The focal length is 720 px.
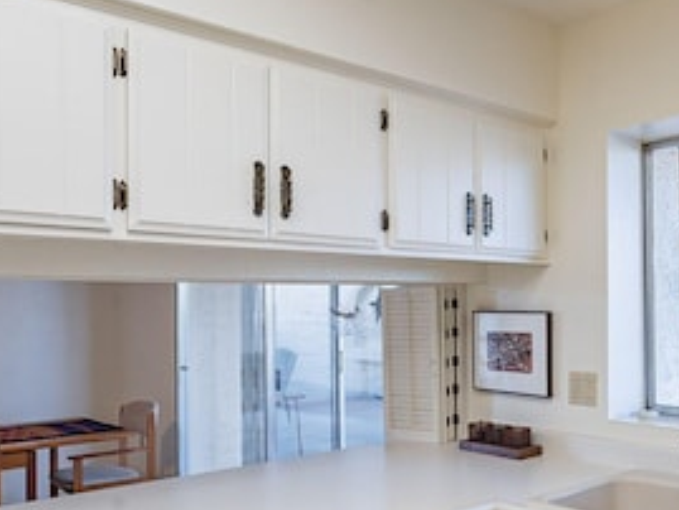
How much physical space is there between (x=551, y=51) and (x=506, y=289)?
89 centimetres

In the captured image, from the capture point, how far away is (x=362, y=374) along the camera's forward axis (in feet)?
9.86

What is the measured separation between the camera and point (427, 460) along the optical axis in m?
2.42

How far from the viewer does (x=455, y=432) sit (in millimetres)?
2738

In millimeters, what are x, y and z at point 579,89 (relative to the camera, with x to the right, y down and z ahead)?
(865, -589, 2506)

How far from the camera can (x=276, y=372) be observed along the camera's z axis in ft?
10.7

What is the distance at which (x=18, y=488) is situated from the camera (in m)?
3.69

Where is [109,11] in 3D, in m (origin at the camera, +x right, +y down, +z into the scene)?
(-0.48, -0.53, 1.75)

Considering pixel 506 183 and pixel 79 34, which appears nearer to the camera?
pixel 79 34

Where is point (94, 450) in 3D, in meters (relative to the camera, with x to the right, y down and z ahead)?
(-1.14, 0.95, 3.68)

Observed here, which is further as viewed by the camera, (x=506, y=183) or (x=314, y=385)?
(x=314, y=385)

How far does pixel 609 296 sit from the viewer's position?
2.35 meters

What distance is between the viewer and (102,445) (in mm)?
3638

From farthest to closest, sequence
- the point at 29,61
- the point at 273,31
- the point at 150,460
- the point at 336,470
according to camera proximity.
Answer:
the point at 150,460, the point at 336,470, the point at 273,31, the point at 29,61

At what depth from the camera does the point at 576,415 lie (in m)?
2.40

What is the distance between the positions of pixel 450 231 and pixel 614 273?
24.1 inches

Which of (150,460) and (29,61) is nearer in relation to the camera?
(29,61)

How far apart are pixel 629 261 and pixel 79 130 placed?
175cm

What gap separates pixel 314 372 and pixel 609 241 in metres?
1.42

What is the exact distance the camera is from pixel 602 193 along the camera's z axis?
2.40m

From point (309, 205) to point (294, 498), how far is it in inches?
31.4

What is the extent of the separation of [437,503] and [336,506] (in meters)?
0.27

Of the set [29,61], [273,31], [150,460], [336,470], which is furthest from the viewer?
[150,460]
